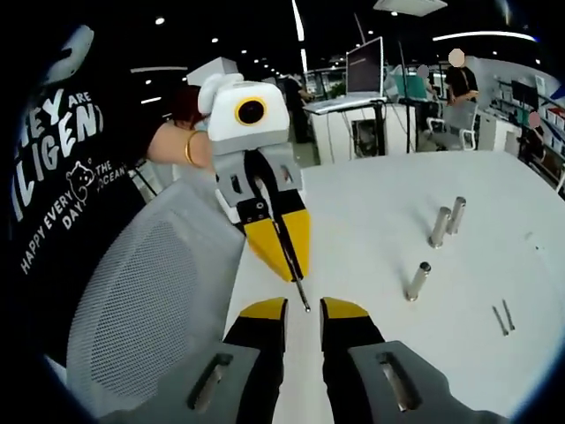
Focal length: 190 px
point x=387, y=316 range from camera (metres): 0.173
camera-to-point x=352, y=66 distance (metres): 0.612
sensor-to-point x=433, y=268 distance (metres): 0.198
